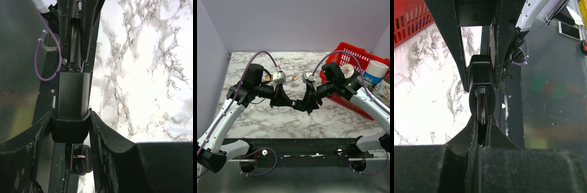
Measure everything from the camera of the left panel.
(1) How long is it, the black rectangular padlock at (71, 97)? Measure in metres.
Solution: 0.049 metres
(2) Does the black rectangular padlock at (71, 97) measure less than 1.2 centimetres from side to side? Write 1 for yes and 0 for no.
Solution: 0
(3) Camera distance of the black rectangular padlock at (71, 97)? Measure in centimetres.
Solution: 10.8 centimetres
